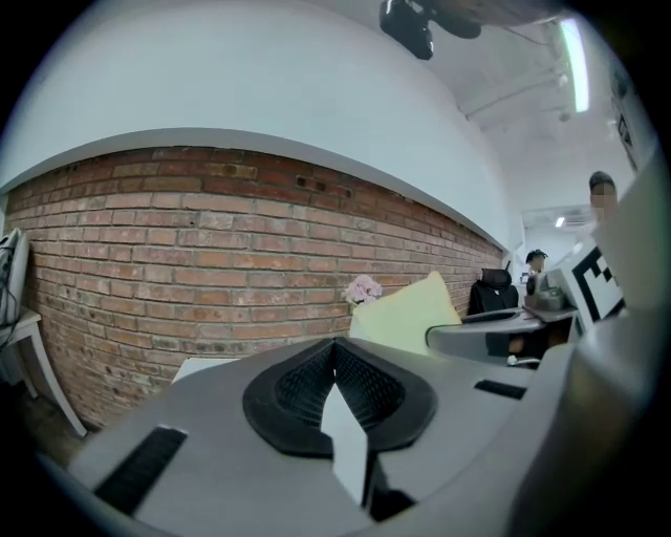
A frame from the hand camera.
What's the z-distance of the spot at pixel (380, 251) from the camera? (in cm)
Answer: 67.8 cm or so.
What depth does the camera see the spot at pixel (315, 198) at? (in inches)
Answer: It's roughly 21.2 in from the lens.
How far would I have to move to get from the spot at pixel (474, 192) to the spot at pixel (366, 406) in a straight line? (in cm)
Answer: It comes to 148.8 cm.
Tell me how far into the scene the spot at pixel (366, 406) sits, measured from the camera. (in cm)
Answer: Maybe 7.0 cm.
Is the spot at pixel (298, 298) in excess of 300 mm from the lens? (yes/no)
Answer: yes
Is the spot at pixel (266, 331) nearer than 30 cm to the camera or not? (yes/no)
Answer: no
